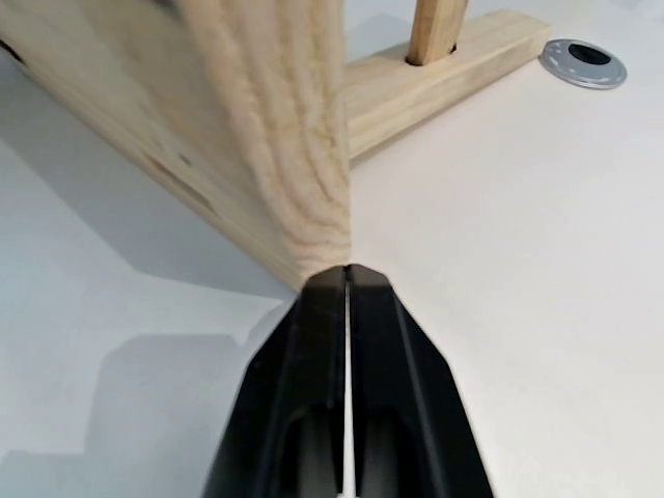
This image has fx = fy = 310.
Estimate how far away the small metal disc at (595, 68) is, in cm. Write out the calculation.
Physical size ≈ 5.8 cm
Opposite edges: (543, 51), (626, 78)
Size in pixels = √((626 − 543)² + (78 − 51)²) = 87 px
Distance = focal length × physical size / size in pixels = 310 × 5.8 / 87 = 20.7 cm
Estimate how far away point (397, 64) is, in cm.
16.3
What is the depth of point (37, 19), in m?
0.107
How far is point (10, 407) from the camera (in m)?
0.101
